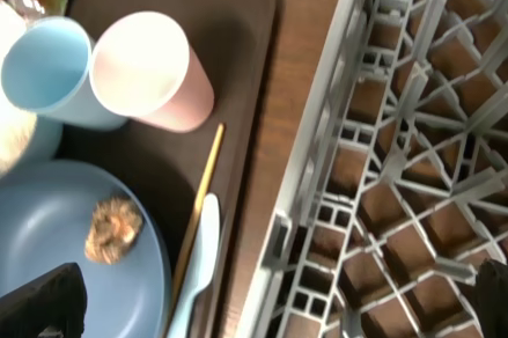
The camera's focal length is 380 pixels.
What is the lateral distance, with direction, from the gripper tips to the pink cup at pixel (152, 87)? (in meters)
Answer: Left by 0.111 m.
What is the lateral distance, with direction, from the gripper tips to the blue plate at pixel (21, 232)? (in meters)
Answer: Left by 0.233 m.
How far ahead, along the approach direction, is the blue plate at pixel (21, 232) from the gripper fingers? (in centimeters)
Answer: About 19.8 cm.
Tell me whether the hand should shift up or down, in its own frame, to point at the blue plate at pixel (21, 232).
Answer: Down.
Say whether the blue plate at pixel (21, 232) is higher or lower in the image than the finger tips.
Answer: Higher.
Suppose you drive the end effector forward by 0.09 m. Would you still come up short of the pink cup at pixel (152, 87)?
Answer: Yep.
